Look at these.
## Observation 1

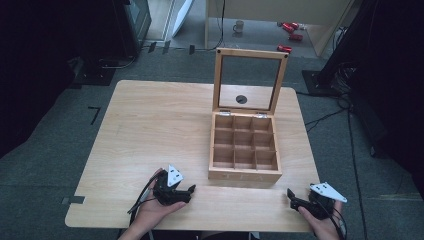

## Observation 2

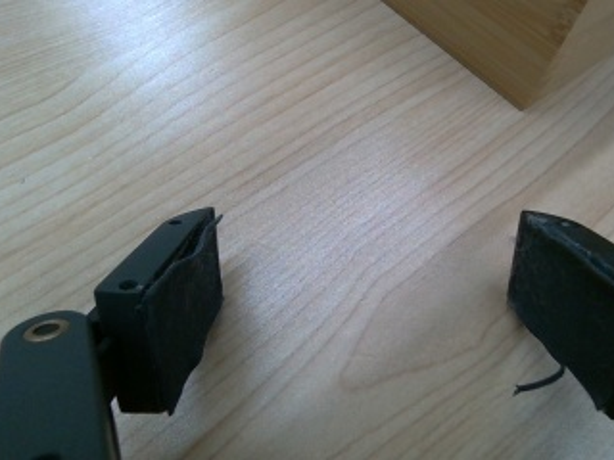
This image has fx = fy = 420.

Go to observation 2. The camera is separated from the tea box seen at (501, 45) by 124 millimeters.
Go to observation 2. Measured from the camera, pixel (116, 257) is 113 millimeters away.
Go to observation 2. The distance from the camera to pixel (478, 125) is 129 millimeters.
